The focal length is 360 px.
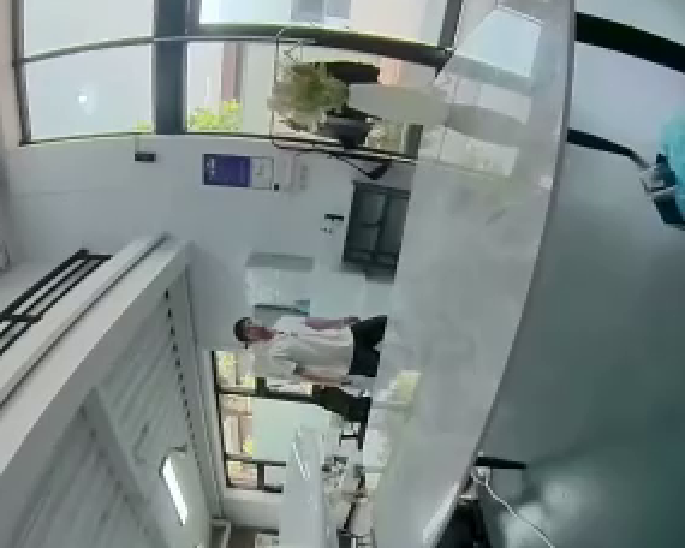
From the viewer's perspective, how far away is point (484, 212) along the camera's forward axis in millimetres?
561

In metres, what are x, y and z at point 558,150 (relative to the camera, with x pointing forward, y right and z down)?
(0.383, 0.232, -0.147)

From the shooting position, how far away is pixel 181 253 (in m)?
3.686

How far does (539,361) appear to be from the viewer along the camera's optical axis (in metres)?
1.363

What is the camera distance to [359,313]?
3668 mm

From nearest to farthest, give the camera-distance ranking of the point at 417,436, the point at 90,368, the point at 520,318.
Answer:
the point at 520,318, the point at 417,436, the point at 90,368

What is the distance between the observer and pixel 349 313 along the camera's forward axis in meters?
3.683

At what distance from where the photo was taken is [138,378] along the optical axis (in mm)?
3293

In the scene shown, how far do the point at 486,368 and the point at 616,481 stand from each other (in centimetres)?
83.1

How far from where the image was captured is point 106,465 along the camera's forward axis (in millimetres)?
2547

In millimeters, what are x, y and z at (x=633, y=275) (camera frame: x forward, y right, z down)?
(986, 890, -55)

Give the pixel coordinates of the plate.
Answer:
(318, 510)

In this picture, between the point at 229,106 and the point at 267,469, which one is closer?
the point at 229,106

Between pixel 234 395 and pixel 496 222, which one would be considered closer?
pixel 496 222

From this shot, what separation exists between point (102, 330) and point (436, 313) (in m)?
2.481

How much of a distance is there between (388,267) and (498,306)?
130.34 inches

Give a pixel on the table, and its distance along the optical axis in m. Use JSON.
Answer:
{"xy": [493, 198], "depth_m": 0.534}

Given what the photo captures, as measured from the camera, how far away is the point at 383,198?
11.726 feet

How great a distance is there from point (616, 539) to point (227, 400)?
5.259 metres
